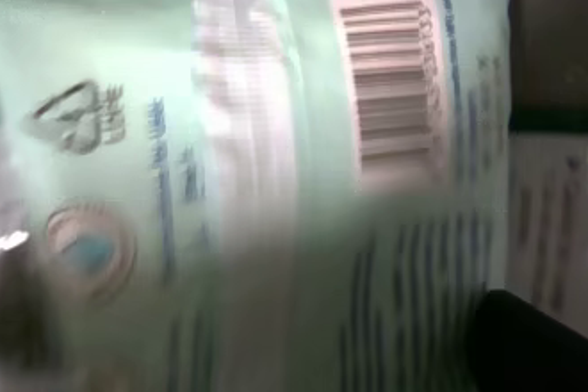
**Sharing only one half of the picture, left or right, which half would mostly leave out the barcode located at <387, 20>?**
left

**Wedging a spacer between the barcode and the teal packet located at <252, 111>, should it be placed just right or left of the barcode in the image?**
left

